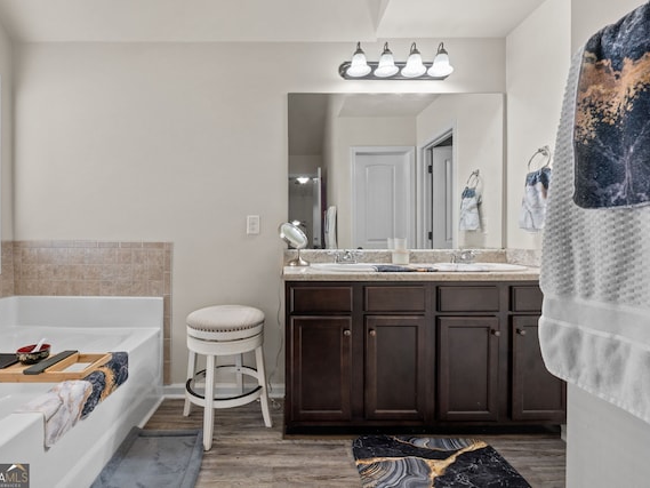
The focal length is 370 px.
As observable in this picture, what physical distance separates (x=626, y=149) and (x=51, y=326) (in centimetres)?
302

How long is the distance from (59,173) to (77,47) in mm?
837

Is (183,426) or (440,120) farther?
(440,120)

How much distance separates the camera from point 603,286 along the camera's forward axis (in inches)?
26.0

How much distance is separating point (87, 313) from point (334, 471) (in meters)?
1.88

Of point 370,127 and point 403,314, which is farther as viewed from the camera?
point 370,127

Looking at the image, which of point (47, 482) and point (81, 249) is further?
point (81, 249)

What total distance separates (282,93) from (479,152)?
54.4 inches

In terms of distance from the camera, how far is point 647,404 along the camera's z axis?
1.90 feet

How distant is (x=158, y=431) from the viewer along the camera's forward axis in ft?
6.58

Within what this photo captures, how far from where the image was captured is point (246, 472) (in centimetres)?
169

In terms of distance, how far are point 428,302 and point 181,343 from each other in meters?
1.66

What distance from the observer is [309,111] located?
2.45m

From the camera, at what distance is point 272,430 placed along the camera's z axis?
80.7 inches

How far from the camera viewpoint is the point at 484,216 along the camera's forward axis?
249cm

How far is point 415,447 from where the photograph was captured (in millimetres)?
1876

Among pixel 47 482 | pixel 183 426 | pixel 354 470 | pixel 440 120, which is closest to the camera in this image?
pixel 47 482

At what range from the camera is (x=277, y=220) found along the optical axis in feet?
8.14

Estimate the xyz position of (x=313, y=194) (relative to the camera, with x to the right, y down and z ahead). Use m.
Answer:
(-0.08, -0.33, 2.47)

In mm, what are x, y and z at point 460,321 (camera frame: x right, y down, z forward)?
(721, 412, 1957)

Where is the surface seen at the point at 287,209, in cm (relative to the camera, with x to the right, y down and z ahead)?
(-25, -23, 248)

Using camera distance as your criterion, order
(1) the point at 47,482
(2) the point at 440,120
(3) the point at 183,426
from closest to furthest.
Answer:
(1) the point at 47,482, (3) the point at 183,426, (2) the point at 440,120

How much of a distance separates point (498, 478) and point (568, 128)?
161 centimetres
